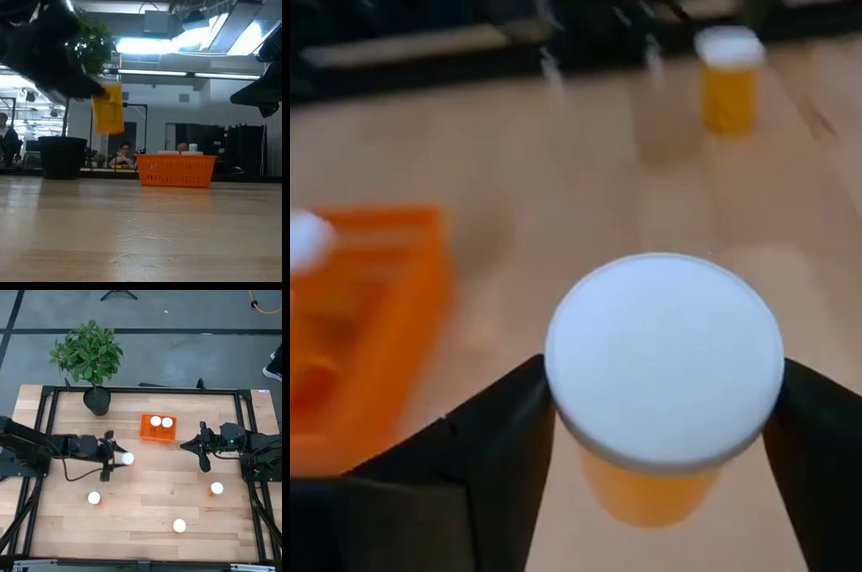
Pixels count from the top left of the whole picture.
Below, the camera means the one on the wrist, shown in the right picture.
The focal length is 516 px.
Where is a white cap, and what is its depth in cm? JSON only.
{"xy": [663, 357], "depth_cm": 10.0}
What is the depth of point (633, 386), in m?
0.097
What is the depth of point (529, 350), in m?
0.289
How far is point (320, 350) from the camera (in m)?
0.290
